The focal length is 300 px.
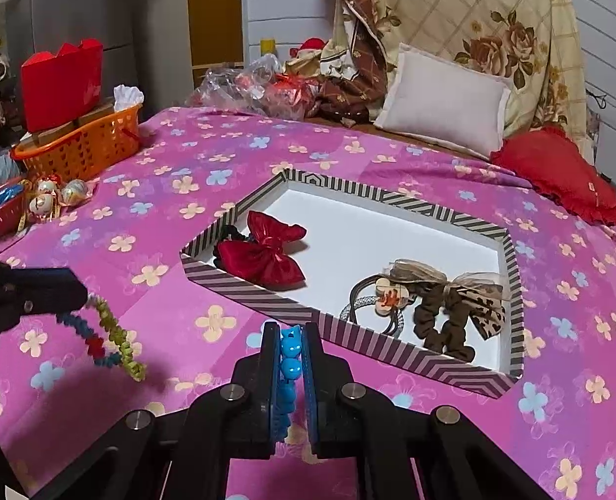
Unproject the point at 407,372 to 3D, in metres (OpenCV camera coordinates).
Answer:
(0.085, 0.101, 0.231)

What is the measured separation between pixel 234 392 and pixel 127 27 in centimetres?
166.2

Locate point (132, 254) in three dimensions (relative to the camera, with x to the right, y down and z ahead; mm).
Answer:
(-217, 5, 333)

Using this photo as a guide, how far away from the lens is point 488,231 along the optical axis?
1.154 feet

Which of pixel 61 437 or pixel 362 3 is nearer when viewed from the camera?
pixel 61 437

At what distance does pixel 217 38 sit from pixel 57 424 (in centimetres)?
155.2

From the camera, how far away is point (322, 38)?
1.013 metres

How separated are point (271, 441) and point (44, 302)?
0.130m

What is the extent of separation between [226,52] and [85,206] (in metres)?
1.155

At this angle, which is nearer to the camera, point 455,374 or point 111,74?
point 455,374

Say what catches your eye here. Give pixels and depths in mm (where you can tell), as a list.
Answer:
- bracelet (114, 336)
- bedspread (192, 181): 469 mm
- orange basket (84, 147): 480 mm
- red cushion (558, 181)
- striped box (385, 349): 224 mm
- red bow (264, 250): 300 mm

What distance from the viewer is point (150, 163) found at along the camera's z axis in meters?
0.563

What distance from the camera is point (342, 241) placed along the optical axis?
1.189 ft

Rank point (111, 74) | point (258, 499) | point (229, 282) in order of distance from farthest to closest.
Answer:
point (111, 74) → point (229, 282) → point (258, 499)

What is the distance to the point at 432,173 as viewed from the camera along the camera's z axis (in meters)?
0.521

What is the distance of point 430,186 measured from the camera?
1.660 ft

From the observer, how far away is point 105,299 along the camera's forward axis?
0.272 metres

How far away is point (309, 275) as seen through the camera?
31.7cm
